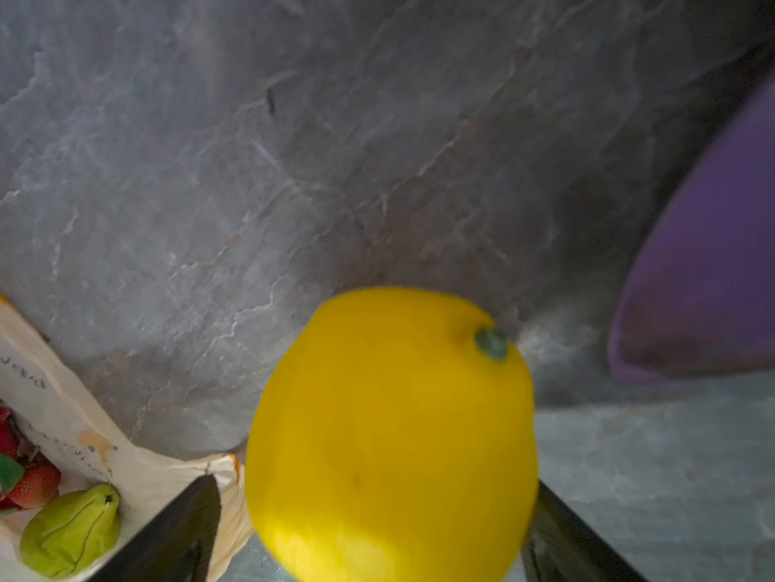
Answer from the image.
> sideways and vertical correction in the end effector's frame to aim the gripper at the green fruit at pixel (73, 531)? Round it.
Aligning the claw with the green fruit at pixel (73, 531) in the tool frame takes 24 centimetres left and 20 centimetres down.
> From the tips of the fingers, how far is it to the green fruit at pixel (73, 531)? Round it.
The green fruit at pixel (73, 531) sits 33 centimetres from the gripper's fingertips.
